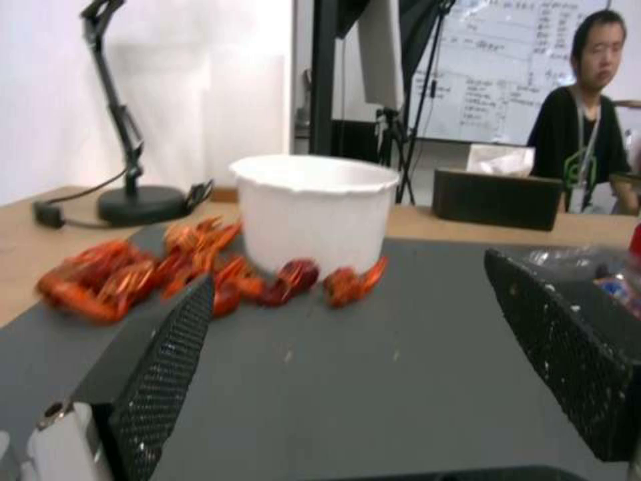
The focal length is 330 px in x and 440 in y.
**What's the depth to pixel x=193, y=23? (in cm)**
Maybe 64.6cm.

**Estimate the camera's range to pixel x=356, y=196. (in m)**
About 0.345m from the camera.

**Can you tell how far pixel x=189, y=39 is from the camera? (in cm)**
Pixel x=189, y=39 sits about 65.3cm away.

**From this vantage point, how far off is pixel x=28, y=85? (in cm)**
About 65.8cm.

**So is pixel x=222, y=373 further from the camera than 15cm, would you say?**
yes

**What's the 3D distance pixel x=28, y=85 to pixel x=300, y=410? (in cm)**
Best guess: 78.8cm.

